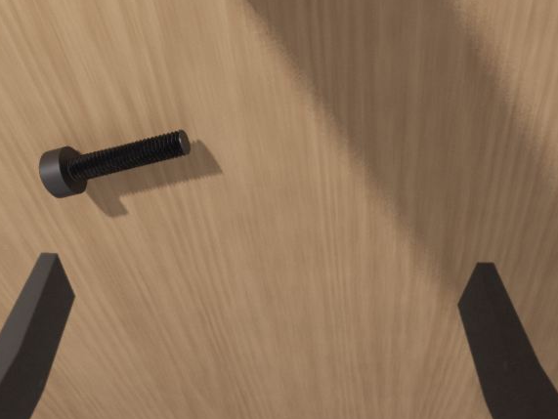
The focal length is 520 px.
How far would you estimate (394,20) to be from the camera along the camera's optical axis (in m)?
0.349

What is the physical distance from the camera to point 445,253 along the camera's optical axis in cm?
50.6

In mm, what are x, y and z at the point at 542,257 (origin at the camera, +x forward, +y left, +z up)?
(512, -255, -46)

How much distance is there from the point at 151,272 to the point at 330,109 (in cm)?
24.6

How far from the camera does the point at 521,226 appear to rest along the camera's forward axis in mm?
482

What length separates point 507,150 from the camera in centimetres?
42.4

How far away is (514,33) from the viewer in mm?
357

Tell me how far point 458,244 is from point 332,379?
26.7 cm

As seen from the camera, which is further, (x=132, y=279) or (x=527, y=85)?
(x=132, y=279)

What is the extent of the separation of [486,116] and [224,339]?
0.368 metres

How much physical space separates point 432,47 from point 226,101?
149mm

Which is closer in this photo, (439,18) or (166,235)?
(439,18)

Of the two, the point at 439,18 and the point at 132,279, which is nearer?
the point at 439,18

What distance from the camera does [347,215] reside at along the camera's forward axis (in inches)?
18.45

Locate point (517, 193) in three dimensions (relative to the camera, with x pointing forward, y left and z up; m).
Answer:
(0.455, -0.205, 0.013)

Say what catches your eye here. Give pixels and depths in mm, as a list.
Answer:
- bolt (75, 168): 394 mm

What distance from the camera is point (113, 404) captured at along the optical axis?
701 mm

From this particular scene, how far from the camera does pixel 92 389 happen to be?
671 mm
